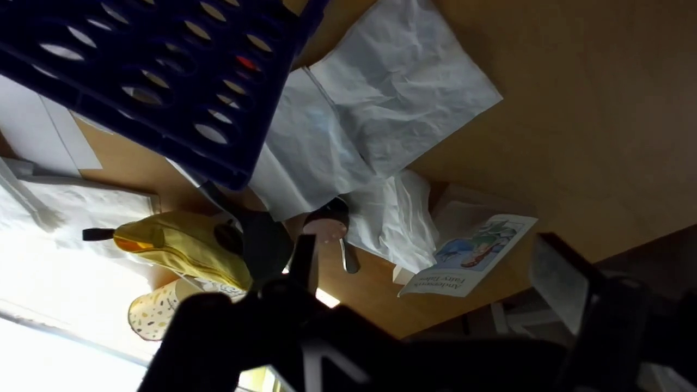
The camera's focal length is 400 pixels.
Q: What's the real length of the yellow pouch, longest dimension in cm? A rough figure will do. Tell me briefly.
A: Somewhere around 17 cm.
Q: Depth of the yellow pouch from the viewer in cm? A rough figure will do. Tell me briefly.
A: It's about 53 cm away.
